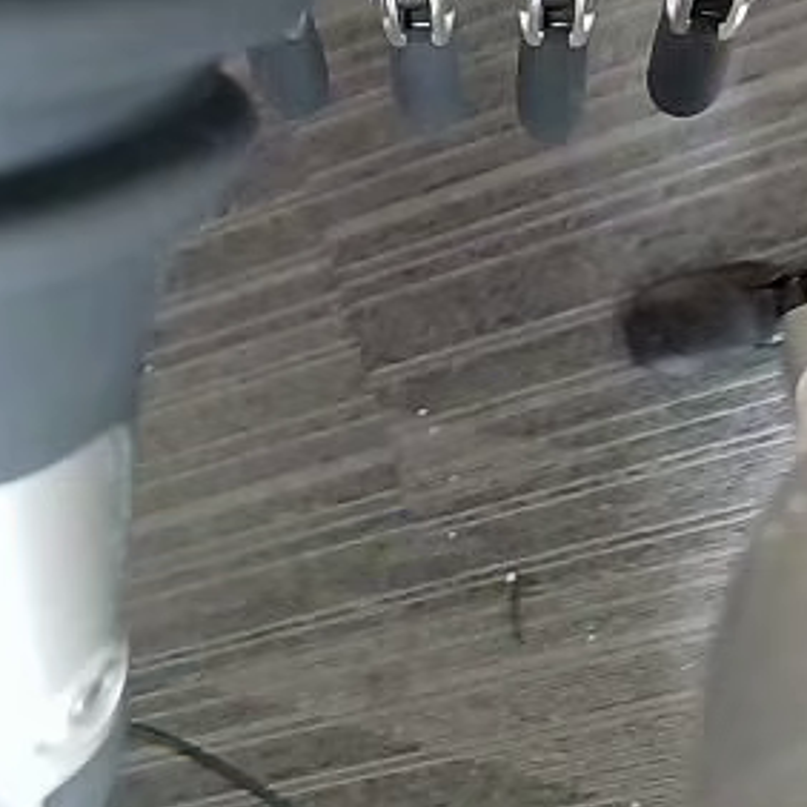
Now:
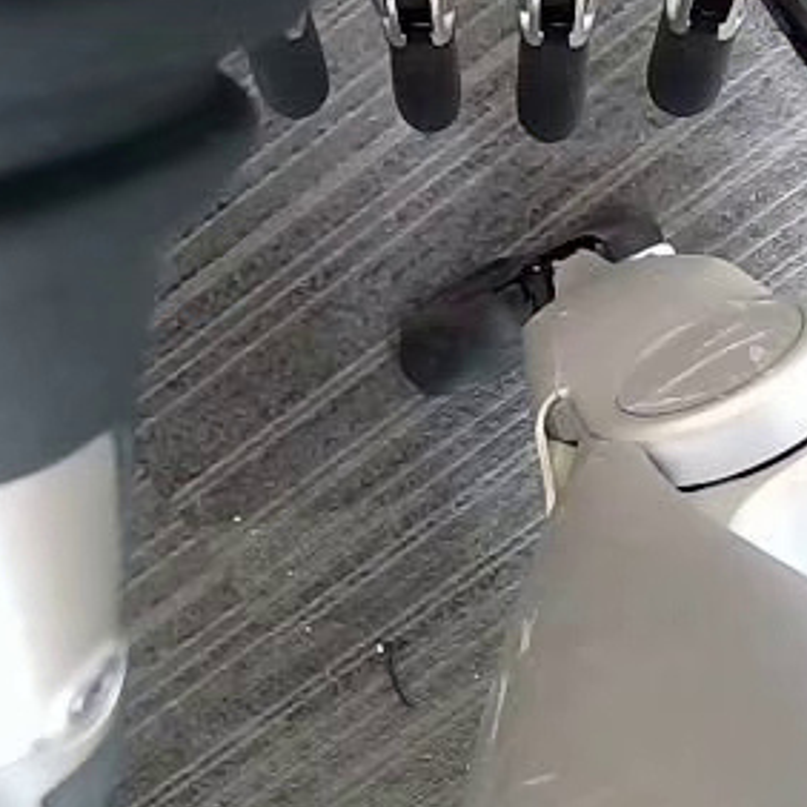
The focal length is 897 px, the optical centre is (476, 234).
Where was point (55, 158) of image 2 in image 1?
on the gripper
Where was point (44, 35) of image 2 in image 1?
on the gripper
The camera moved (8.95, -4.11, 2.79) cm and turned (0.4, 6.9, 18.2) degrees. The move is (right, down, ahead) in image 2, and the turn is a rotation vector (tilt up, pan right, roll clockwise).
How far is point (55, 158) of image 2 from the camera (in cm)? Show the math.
In image 1: it moves with the camera, so can't triangulate
Depth ≈ 5.5 cm
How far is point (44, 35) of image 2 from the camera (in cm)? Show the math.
In image 1: it moves with the camera, so can't triangulate
Depth ≈ 5.1 cm
